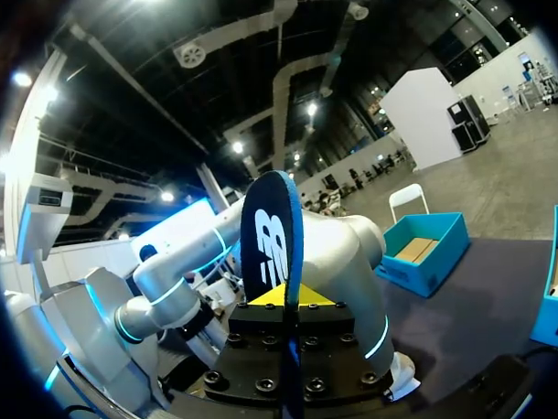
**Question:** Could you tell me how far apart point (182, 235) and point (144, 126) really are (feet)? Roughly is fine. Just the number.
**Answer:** 15

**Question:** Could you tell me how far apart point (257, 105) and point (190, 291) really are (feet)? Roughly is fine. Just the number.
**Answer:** 22

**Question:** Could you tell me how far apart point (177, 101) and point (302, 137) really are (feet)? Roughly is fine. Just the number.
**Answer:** 18

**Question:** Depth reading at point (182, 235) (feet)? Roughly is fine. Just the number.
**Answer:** 6

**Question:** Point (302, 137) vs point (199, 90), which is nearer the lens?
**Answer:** point (199, 90)

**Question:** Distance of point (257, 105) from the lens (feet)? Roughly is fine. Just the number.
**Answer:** 20

